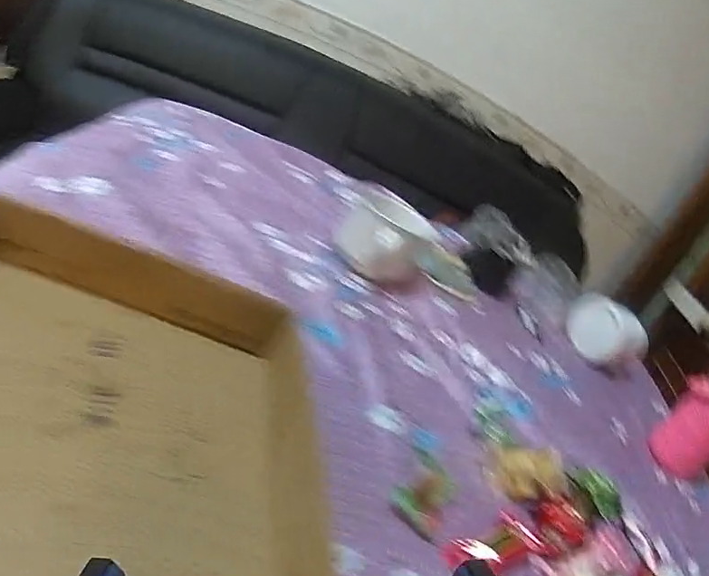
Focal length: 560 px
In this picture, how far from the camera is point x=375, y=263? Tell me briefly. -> Seen from the camera, point x=375, y=263 lies at a depth of 51 centimeters.
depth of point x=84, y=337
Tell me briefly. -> From the lens, point x=84, y=337 is about 26 centimeters away.
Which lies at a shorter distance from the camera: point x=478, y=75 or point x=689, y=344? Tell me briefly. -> For point x=478, y=75 versus point x=689, y=344, closer to the camera is point x=689, y=344.
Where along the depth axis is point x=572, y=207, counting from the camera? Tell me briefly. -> The distance between the lens and point x=572, y=207 is 172 centimeters.
